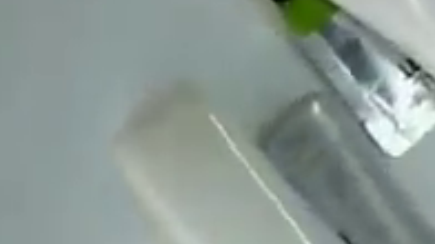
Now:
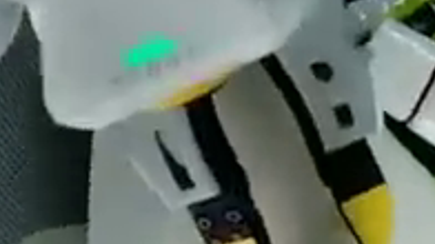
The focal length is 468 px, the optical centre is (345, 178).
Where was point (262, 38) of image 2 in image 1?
moved
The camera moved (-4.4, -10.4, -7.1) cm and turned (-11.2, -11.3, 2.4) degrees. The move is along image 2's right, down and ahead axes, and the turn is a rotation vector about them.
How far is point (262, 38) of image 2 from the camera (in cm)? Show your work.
Same point in image 1: it moved, so can't triangulate
Depth ~ 8.2 cm
